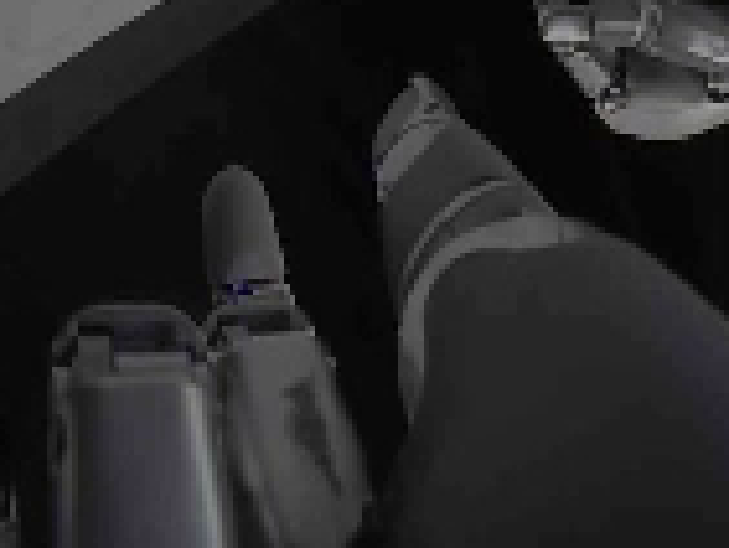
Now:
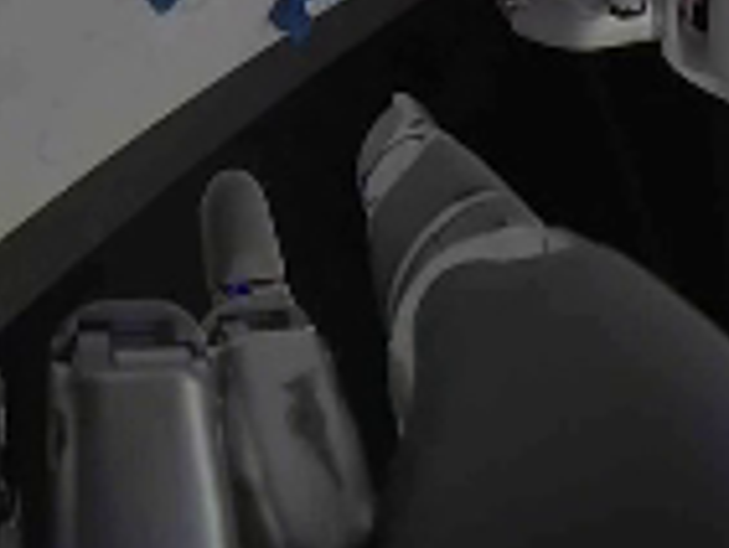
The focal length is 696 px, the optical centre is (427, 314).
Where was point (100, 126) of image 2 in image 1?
[70, 19]
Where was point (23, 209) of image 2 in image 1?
out of view
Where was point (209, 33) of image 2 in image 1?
out of view
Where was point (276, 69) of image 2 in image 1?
out of view
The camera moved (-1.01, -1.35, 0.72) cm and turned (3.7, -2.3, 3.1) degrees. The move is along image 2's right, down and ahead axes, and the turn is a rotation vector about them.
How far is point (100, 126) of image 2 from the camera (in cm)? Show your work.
Match in image 1: (70, 19)
Lens distortion: too large to triangulate
Estimated depth ≈ 29.5 cm
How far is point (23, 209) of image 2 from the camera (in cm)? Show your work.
Match in image 1: out of view, so can't triangulate
Estimated depth ≈ 28.1 cm
